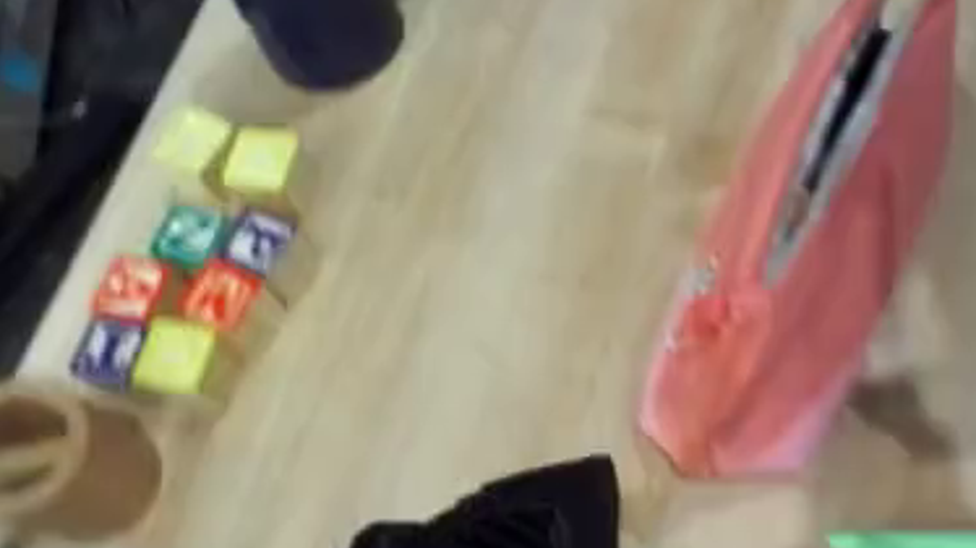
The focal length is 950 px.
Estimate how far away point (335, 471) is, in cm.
42.1
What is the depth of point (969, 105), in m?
0.464
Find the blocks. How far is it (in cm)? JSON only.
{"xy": [217, 296], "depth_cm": 42.2}
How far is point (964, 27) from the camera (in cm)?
48.0
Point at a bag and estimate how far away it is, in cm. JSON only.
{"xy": [802, 246], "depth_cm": 33.6}
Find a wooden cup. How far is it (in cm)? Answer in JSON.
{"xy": [113, 473], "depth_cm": 39.2}
